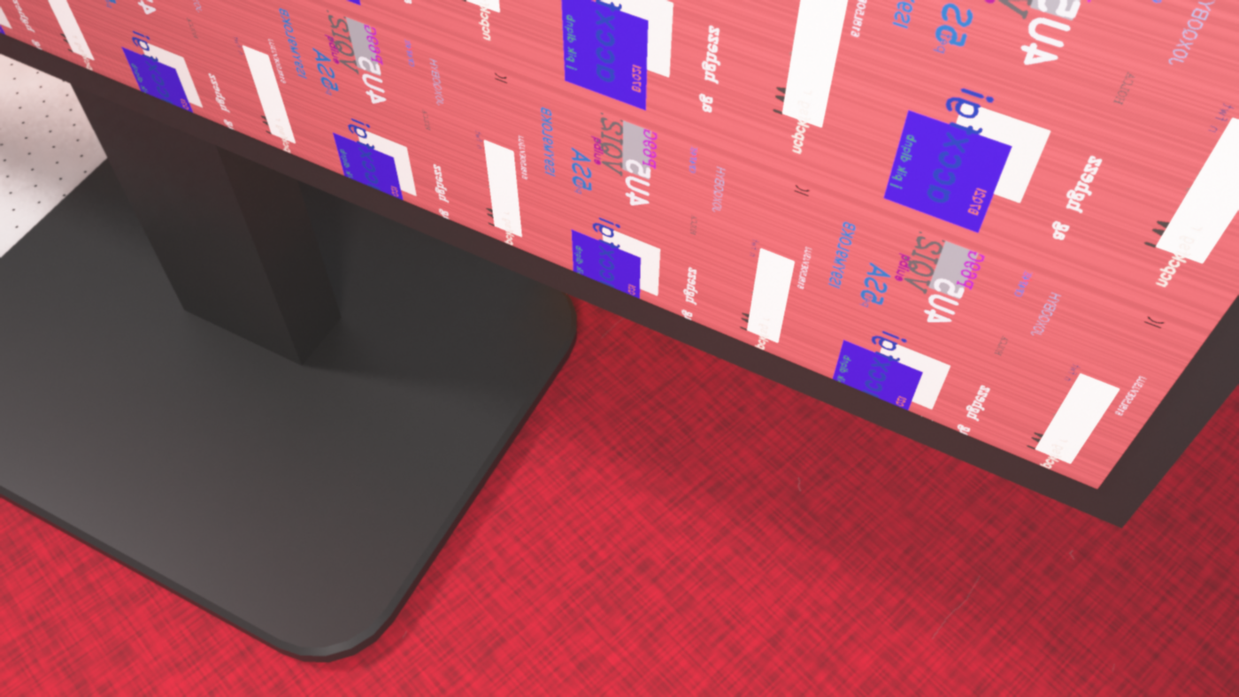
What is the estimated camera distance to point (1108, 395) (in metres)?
0.22

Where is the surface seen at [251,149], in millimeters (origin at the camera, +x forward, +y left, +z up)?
(308, 97, 53)

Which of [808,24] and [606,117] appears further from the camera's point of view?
[606,117]

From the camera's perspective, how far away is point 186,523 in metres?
0.39

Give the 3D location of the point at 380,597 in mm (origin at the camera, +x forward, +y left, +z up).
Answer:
(377, 77, -81)

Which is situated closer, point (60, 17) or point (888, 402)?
point (888, 402)

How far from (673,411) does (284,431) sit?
140 mm

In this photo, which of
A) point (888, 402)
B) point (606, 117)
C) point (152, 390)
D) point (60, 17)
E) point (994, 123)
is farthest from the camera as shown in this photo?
point (152, 390)

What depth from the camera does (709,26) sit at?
0.20m

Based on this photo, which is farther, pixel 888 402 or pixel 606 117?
pixel 888 402

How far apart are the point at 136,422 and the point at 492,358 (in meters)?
0.13

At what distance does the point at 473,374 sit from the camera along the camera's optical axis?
0.43 meters

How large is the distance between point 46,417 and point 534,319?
7.00 inches

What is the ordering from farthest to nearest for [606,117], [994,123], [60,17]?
[60,17], [606,117], [994,123]

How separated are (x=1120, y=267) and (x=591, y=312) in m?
0.28

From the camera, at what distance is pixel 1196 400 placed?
0.21 m

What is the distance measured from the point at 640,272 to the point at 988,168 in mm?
91

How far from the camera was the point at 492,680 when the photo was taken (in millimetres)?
373

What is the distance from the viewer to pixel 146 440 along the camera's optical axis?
0.41 meters

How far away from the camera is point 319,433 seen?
412 mm

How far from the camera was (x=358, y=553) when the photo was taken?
386mm

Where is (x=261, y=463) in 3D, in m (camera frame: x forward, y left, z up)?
(0.406, 0.125, -0.040)

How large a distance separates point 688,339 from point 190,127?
14.9 cm
